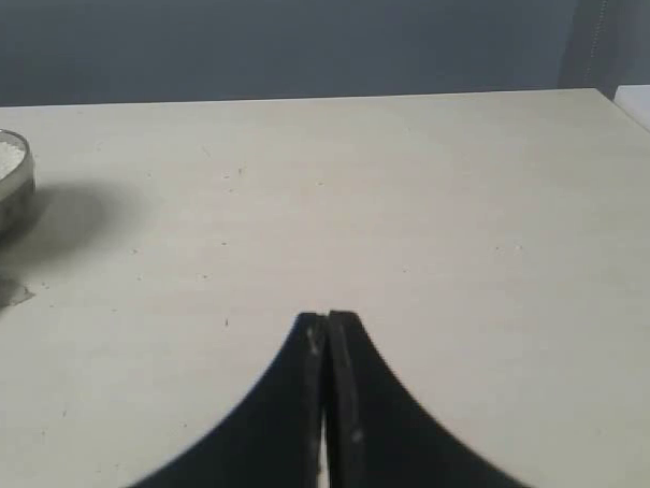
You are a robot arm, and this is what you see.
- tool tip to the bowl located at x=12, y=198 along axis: 11.3in
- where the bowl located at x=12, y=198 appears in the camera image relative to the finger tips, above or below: above
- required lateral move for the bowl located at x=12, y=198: left
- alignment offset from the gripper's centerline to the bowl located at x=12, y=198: 9.5in to the left and 2.5in down
